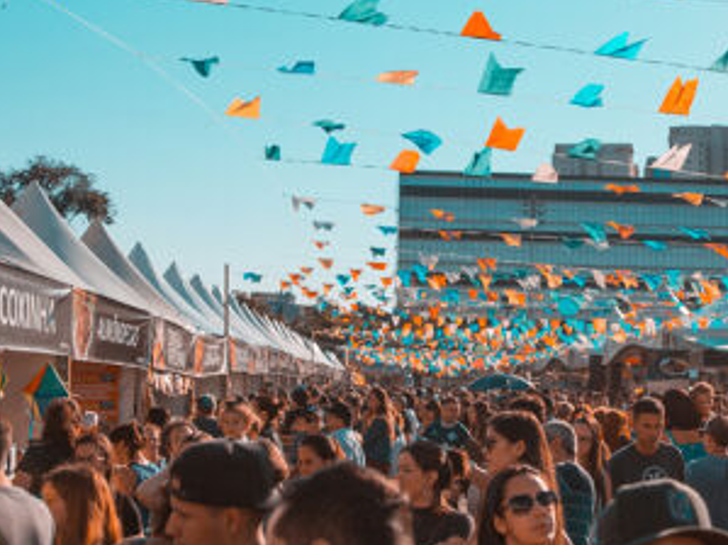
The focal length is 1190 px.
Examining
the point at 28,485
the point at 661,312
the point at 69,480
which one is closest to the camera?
the point at 69,480

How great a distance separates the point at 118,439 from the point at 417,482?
3.61 meters

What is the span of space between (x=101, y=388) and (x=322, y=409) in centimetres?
792

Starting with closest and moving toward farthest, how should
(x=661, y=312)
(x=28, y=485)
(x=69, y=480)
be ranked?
1. (x=69, y=480)
2. (x=28, y=485)
3. (x=661, y=312)

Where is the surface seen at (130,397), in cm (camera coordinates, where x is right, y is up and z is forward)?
(-343, -187, 1854)

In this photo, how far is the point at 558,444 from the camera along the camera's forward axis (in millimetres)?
7983

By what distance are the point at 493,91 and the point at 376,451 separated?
10.8ft

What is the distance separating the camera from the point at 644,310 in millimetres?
25844

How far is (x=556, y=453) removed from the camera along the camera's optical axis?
7882mm

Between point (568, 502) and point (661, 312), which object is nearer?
point (568, 502)

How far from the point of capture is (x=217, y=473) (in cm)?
362

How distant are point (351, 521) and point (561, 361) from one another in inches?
1706

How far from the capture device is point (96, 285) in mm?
16372

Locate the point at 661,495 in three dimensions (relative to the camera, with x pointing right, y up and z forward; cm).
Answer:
(69, -51, 271)

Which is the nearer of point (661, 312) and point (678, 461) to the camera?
point (678, 461)

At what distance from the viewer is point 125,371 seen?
18.8 metres

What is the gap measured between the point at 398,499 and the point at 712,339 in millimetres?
18332

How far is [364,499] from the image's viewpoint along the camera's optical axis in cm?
226

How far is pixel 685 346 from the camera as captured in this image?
2011 centimetres

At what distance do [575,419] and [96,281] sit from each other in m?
7.68

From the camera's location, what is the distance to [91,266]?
58.2 feet

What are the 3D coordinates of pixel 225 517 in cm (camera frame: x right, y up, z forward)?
(-39, -71, 358)
